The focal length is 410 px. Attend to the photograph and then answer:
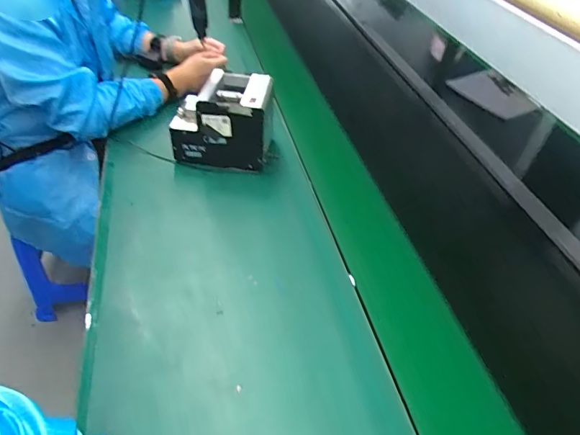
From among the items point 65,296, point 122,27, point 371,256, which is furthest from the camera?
point 371,256

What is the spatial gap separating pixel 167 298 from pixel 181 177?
28.6 cm

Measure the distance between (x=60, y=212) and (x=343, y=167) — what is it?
1.277 m

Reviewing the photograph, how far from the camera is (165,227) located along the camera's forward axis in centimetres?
73.5

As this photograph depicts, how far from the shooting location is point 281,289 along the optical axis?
0.627 m

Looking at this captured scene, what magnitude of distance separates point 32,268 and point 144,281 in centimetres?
85.9

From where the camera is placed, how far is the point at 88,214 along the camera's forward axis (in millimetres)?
1029

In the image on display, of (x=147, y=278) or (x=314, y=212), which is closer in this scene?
(x=147, y=278)

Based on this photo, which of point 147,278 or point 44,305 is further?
point 44,305

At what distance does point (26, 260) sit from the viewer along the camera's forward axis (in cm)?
126.2

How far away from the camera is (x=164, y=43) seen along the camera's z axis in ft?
3.573

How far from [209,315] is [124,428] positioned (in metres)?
0.176

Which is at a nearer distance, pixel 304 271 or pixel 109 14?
pixel 304 271

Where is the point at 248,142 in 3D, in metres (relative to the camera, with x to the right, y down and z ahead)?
(-0.080, -0.144, 0.798)

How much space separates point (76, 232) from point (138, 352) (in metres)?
0.631

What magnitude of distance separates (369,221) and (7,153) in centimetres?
120.2

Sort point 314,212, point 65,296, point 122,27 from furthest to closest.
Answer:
1. point 65,296
2. point 122,27
3. point 314,212

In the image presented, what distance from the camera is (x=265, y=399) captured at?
51.2 centimetres

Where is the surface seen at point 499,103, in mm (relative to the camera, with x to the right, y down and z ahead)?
(613, -334, 1210)

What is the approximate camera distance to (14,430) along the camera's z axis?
0.361 metres

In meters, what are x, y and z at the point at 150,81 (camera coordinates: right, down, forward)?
(-0.311, -0.301, 0.917)

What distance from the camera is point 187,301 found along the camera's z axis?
0.619m

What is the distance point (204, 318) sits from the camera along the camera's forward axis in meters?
0.597
